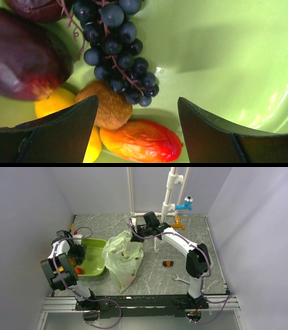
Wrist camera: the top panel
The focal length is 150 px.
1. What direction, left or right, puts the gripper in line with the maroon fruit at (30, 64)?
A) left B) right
A
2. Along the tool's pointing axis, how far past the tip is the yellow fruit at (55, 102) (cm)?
0.7 cm
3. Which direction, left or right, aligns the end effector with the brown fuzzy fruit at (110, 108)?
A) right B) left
B
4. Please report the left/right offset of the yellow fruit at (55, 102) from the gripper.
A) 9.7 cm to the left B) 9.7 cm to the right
A
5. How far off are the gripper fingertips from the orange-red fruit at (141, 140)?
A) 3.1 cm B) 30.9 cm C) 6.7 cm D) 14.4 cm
C
